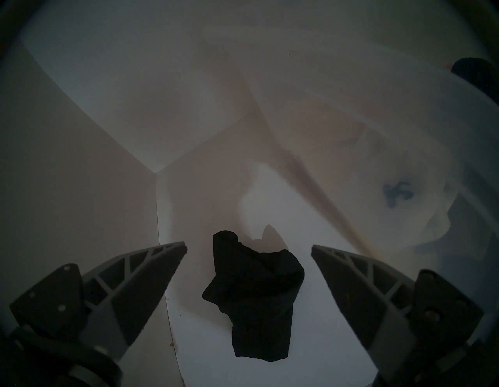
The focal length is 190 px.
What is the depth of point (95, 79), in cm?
28.2
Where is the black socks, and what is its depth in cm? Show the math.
Location: (254, 291)
Opposite edges: (237, 356), (259, 252)
Apparent span = √((259 - 237)² + (356 - 252)²) = 106 px
Physical span ≈ 12.9 cm
Depth = focal length · physical span / apparent span = 190 · 12.9 / 106 = 23.1 cm
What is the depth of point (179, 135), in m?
0.431
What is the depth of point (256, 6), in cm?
29.4
